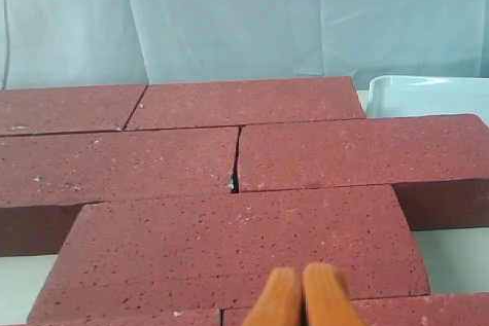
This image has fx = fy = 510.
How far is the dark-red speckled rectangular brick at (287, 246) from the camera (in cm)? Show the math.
Actual size ≈ 23.4 cm
Endpoints: (56, 263), (412, 238)
Size in the image = sqrt((412 - 56)^2 + (263 - 238)^2) = 357 px
Depth = focal length * actual size / size in the image = 510 * 23.4 / 357 = 33.4 cm
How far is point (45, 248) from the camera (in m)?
0.412
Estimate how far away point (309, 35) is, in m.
0.702
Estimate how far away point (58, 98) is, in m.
0.568
